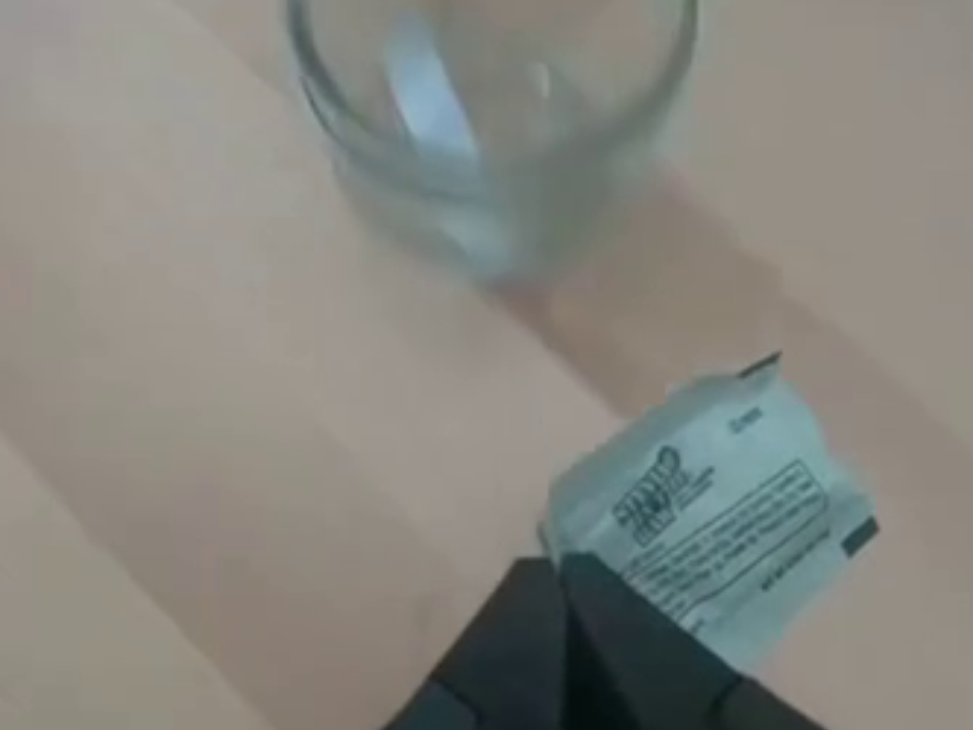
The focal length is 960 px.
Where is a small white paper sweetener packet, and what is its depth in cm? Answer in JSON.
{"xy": [716, 535], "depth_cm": 11.8}
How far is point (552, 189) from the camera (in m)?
0.19
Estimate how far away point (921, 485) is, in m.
0.20
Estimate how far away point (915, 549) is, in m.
0.20
